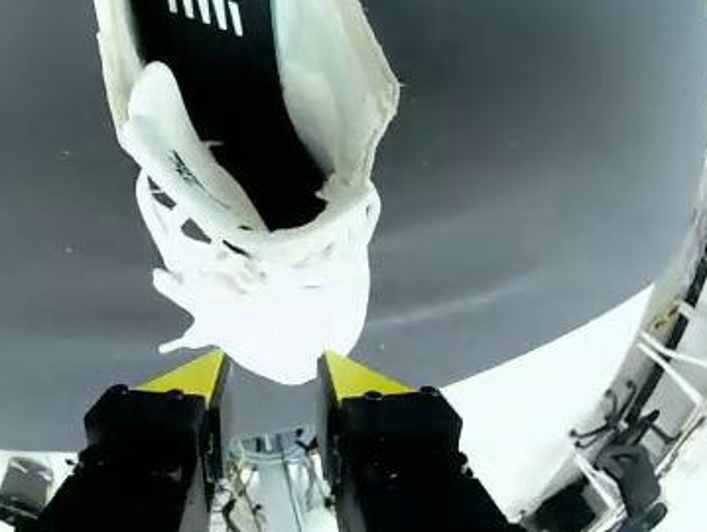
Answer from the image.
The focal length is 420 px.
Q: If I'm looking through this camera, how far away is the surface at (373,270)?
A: 27.6 centimeters.
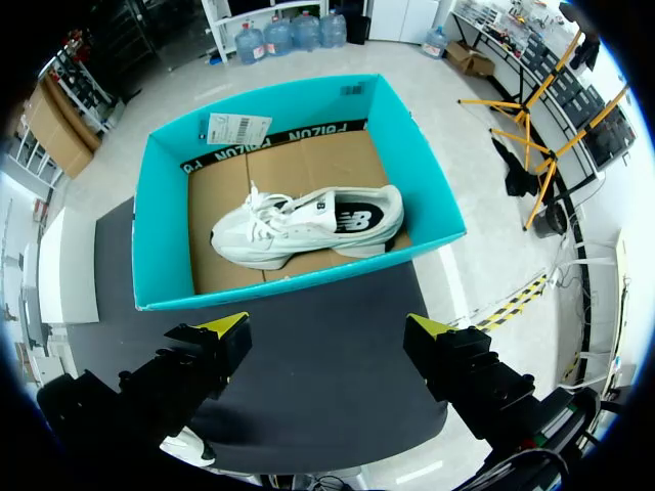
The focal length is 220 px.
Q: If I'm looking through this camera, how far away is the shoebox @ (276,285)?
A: 19.9 centimeters.
